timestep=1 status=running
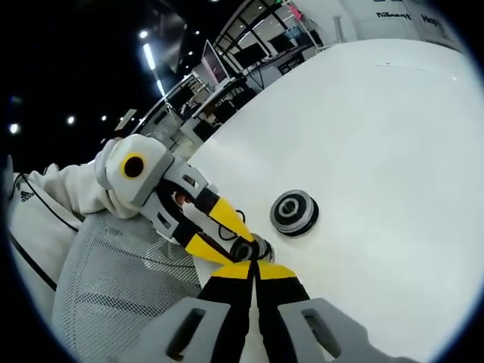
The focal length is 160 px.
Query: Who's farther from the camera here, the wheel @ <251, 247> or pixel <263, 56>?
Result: pixel <263, 56>
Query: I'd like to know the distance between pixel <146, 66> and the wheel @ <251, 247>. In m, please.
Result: 4.451
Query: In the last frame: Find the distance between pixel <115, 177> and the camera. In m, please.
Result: 0.105
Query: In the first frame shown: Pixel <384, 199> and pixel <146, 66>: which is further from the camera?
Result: pixel <146, 66>
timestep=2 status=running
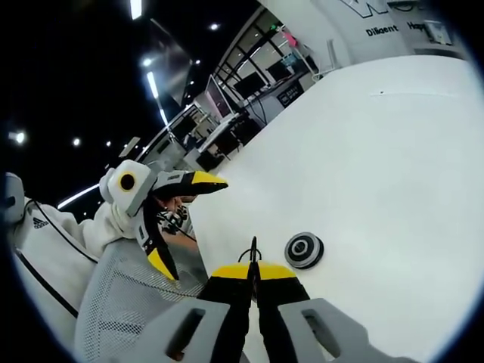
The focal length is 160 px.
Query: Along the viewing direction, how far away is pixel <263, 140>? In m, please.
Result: 0.548
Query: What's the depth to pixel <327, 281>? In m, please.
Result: 0.125
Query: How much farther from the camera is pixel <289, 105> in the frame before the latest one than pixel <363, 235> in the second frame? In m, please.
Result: 0.195
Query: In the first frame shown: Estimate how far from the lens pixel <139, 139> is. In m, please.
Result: 0.112
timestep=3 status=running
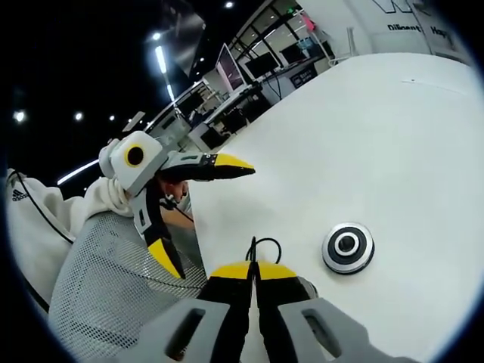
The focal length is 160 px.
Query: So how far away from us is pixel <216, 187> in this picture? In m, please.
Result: 0.345
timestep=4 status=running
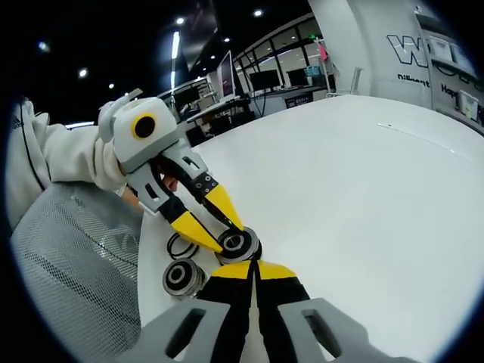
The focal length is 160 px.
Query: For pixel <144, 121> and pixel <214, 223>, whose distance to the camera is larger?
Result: pixel <214, 223>
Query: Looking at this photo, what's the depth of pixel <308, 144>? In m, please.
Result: 0.294
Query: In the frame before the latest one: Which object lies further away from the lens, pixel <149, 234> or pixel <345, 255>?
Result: pixel <149, 234>
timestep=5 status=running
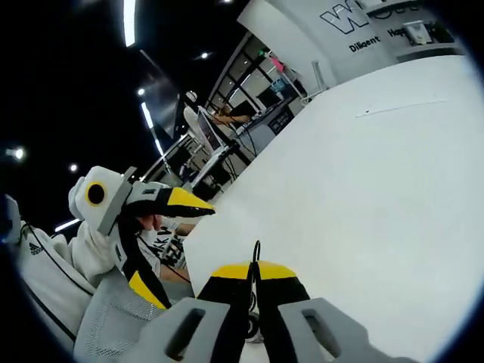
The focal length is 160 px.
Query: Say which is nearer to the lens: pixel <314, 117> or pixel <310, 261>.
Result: pixel <310, 261>
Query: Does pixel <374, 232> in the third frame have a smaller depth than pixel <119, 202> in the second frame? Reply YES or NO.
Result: YES
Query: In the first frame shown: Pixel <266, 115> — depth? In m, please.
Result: 0.362
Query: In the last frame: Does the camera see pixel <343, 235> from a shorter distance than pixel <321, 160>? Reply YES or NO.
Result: YES
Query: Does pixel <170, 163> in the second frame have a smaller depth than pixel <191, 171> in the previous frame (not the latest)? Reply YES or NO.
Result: NO
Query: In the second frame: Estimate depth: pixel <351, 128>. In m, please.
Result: 0.263
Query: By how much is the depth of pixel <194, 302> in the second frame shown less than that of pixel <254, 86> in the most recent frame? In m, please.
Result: 3.542
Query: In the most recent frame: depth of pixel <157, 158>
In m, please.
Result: 4.941
